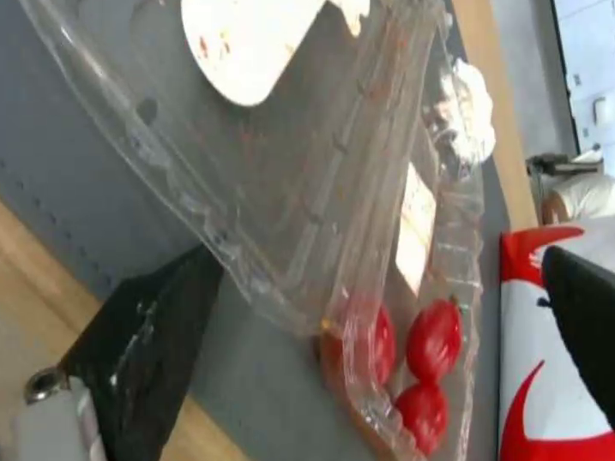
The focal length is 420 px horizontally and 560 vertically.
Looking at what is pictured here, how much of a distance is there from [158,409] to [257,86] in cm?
7.6

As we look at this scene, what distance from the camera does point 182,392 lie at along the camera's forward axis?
0.326 ft

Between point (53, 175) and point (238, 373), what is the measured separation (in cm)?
6.0

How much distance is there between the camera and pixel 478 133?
30.6 cm

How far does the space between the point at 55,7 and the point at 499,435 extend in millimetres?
357

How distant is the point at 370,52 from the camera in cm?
22.1

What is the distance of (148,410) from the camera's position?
8.5 centimetres

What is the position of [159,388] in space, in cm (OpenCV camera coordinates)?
(-3.1, 2.5, 8.9)

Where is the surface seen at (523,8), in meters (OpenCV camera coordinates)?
(1.466, -1.132, 2.735)

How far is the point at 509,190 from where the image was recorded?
532 mm

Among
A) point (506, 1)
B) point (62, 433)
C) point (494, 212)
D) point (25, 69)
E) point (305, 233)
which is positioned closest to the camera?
point (62, 433)

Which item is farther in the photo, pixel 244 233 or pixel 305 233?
pixel 305 233

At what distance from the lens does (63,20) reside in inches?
3.84

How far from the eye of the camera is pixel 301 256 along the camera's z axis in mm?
150

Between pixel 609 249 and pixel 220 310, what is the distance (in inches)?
13.66

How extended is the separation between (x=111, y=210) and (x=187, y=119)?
0.101 ft

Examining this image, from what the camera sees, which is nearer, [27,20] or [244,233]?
[27,20]

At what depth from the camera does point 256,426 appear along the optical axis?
0.410 feet

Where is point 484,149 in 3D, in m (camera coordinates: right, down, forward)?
(0.136, -0.047, 0.311)

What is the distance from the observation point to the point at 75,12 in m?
0.100

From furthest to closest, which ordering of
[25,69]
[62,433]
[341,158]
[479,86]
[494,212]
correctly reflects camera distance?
[494,212] > [479,86] > [341,158] > [25,69] > [62,433]

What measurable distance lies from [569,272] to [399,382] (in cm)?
8.7
